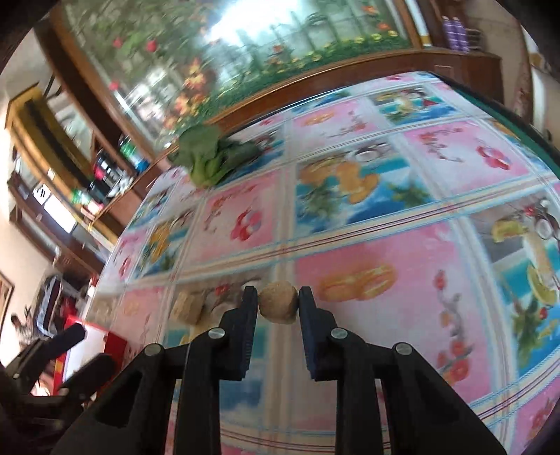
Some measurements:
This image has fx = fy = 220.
Which has the larger depth value, the fruit-print tablecloth located at (368, 196) or the round tan fruit located at (278, 305)?
A. the round tan fruit B. the fruit-print tablecloth
Answer: B
If I'm looking through this camera, how far away is the point at (420, 210)?
A. 30.6 centimetres B. 14.6 centimetres
Answer: B
how far apart the point at (221, 331) and the fruit-print tablecloth located at (368, 196)
A. 16.3 centimetres B. 29.4 centimetres C. 52.9 centimetres
Answer: A
camera to the point at (161, 252) distance pls
A. 29.6 centimetres B. 13.9 centimetres C. 135.6 centimetres D. 63.4 centimetres
Answer: A
Estimate the camera's range to the point at (112, 126).
A. 53.0 centimetres B. 108.1 centimetres C. 26.0 centimetres
Answer: B
